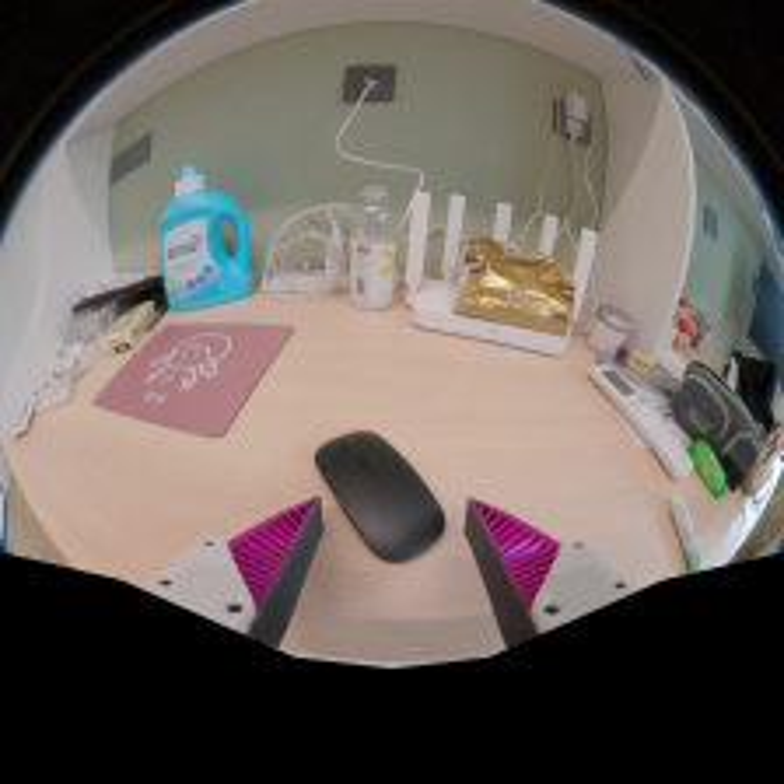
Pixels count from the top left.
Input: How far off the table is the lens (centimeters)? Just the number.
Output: 19.4
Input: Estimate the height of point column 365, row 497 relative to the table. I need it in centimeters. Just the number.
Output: 2.3
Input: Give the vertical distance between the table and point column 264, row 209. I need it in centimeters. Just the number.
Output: 15.1
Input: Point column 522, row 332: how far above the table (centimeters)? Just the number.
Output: 2.9
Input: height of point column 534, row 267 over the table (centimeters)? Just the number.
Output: 11.0
